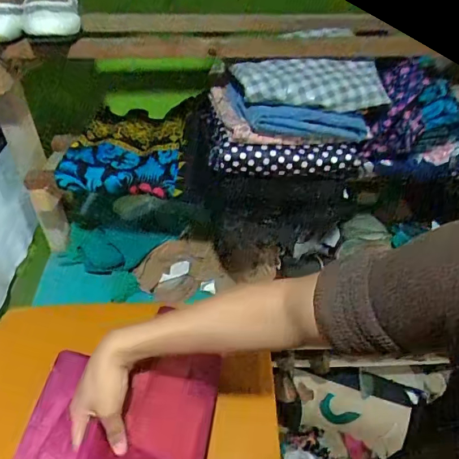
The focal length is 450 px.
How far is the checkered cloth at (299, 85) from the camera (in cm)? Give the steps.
Endpoints: (241, 85), (383, 86)
Real span ~ 22.4 cm
Span in the image = sqrt((383 - 241)**2 + (86 - 85)**2) = 142 px
Depth = focal length * real span / span in the image = 450 * 22.4 / 142 = 71.0 cm
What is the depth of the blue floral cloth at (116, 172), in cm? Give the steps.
Endpoints: (58, 164), (178, 172)
Real span ~ 23.0 cm
Span in the image = sqrt((178 - 58)**2 + (172 - 164)**2) = 120 px
Depth = focal length * real span / span in the image = 450 * 23.0 / 120 = 86.2 cm
